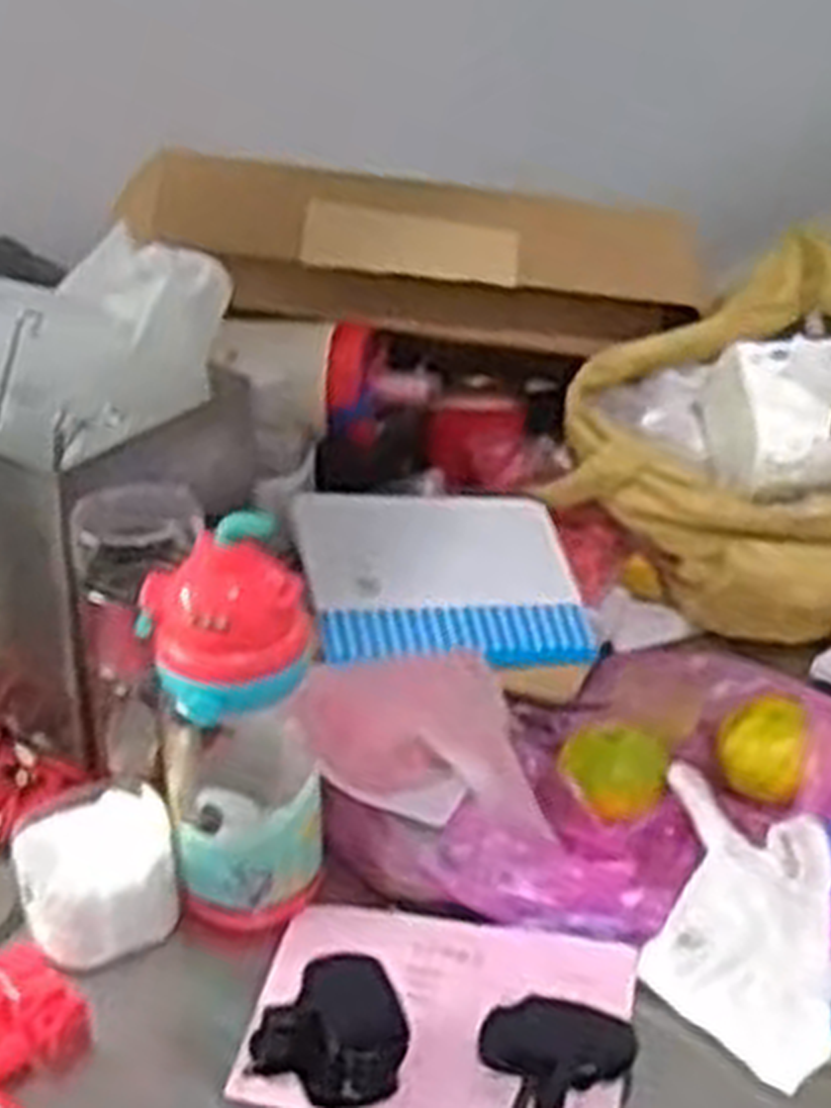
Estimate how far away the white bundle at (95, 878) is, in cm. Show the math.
Edges: (97, 789), (97, 969)
Actual size ≈ 9.3 cm
Apparent size = 969 - 789 = 180 px
Focal length ≈ 1620 px
Depth = focal length × actual size / apparent size = 1620 × 9.3 / 180 = 83.7 cm
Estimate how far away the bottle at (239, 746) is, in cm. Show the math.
Edges: (209, 530), (275, 926)
Actual size ≈ 19.8 cm
Apparent size = √((275 - 209)² + (926 - 530)²) = 401 px
Depth = focal length × actual size / apparent size = 1620 × 19.8 / 401 = 80.0 cm
